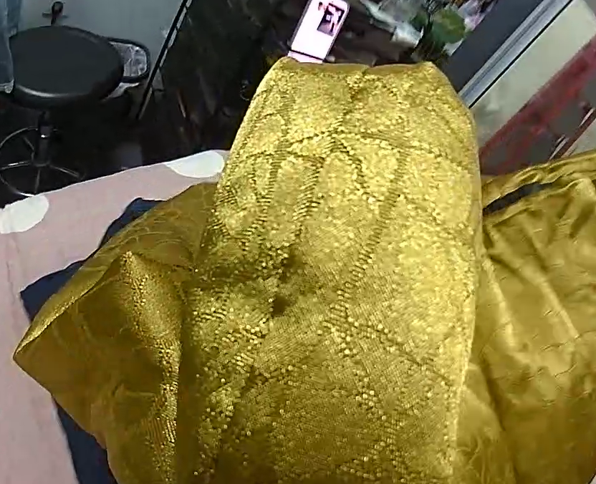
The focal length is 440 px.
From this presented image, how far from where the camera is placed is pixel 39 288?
0.30m

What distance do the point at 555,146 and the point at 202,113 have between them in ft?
6.82

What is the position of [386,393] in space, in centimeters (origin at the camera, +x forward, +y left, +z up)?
(6.1, -1.3, -2.2)

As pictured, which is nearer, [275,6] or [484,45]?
[275,6]

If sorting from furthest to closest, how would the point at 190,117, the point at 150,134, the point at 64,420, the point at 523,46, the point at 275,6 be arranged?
1. the point at 523,46
2. the point at 150,134
3. the point at 190,117
4. the point at 275,6
5. the point at 64,420

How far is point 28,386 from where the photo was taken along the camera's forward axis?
26.9cm

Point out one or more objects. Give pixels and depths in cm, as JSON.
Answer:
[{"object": "gold brocade garment", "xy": [338, 314], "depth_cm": 6.4}, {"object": "black stool", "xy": [62, 64], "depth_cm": 83.1}, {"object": "black shelf cart", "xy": [238, 13], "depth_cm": 82.0}]

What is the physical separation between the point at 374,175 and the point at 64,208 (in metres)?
0.38

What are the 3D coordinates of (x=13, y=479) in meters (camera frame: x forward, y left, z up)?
(0.224, 0.198, -0.160)

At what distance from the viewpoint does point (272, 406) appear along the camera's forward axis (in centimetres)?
6.0

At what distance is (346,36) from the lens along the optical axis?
2.610ft

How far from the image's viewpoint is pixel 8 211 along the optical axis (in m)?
0.34

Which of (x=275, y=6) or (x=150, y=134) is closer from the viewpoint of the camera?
(x=275, y=6)

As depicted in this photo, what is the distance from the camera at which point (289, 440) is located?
5.8 cm

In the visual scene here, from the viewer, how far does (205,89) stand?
3.051 ft

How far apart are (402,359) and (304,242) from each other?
0.077 ft

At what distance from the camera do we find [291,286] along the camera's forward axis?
6.7 cm

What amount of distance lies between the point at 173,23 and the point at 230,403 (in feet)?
4.15
